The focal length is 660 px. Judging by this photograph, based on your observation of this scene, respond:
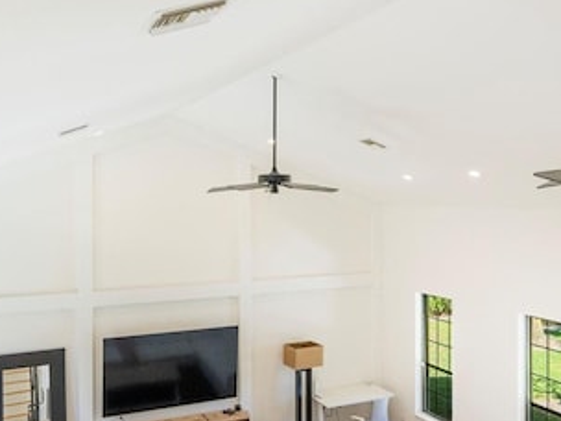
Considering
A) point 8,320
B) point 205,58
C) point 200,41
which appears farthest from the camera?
point 8,320

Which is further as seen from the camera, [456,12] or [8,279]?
[8,279]

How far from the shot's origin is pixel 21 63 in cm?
200

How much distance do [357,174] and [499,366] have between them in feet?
9.03

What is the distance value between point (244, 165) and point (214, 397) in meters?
2.98

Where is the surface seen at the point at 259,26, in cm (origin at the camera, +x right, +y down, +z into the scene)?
(-8, -77, 279)

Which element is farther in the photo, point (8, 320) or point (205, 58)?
point (8, 320)

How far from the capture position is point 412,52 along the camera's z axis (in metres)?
4.00

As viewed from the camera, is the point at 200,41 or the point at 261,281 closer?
the point at 200,41

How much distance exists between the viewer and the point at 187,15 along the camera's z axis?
80.8 inches

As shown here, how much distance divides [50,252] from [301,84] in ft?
13.2

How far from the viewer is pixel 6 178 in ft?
25.0

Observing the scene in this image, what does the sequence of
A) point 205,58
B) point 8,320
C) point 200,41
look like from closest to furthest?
point 200,41, point 205,58, point 8,320

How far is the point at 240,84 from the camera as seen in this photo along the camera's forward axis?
226 inches

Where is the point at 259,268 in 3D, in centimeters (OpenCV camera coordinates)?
(-26, 77, 880)

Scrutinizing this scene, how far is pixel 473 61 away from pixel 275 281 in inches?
216

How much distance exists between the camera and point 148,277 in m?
8.22

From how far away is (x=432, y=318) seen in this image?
8730 mm

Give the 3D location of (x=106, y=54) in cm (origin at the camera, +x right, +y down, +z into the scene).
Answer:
(-58, -53, 226)

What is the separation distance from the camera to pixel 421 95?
456cm

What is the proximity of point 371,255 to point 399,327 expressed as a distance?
1085mm

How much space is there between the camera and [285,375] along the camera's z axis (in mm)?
8970

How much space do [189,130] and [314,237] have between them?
2.26m
